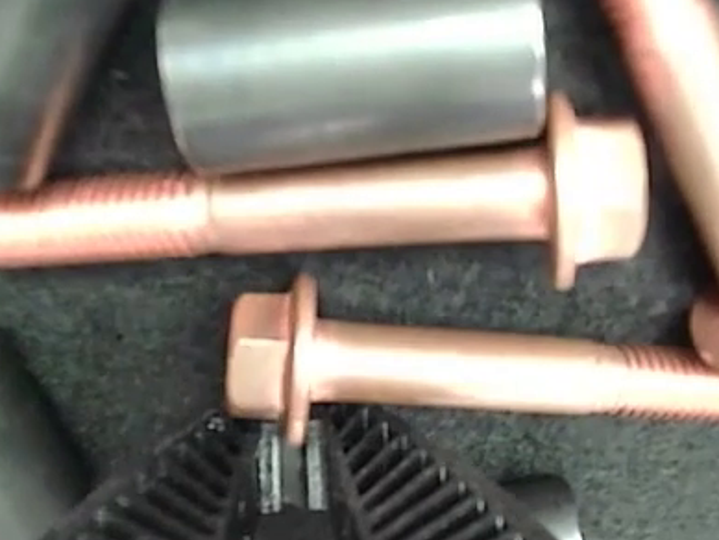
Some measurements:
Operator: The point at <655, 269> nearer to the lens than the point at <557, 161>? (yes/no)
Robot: no
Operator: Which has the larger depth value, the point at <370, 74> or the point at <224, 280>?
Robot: The point at <224, 280>, by depth.
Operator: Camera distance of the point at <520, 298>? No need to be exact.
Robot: I'd say 12 cm.
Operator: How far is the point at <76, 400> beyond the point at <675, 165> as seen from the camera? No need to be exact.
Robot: Depth difference is 3 cm.
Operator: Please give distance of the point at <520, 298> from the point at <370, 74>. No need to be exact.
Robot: The distance is about 5 cm.
